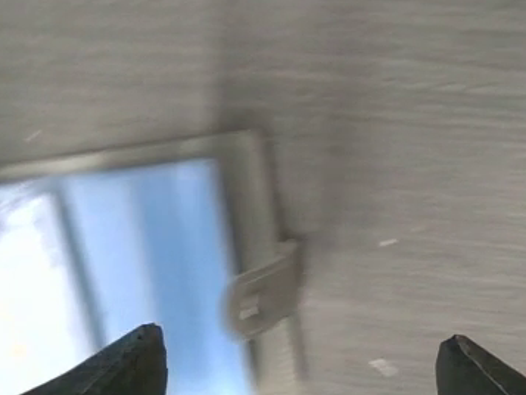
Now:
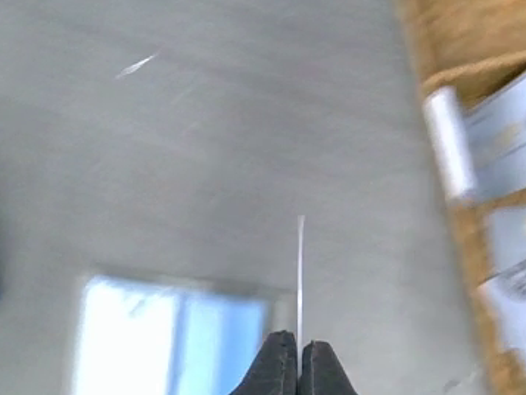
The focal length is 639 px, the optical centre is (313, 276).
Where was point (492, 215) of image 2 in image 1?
out of view
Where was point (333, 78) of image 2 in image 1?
out of view
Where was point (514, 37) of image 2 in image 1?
out of view
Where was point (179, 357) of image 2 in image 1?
[88, 297]
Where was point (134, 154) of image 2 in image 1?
out of view
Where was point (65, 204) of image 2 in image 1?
out of view
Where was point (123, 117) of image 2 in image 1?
out of view
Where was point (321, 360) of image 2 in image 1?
on the gripper
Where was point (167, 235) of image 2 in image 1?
out of view
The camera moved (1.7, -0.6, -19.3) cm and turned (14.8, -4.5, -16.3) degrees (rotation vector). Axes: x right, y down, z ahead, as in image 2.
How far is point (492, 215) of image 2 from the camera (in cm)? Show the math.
Same point in image 1: out of view, so can't triangulate
Depth by eye: about 39.9 cm
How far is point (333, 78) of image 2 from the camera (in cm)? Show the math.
Same point in image 1: out of view, so can't triangulate
Depth by eye: about 42.0 cm
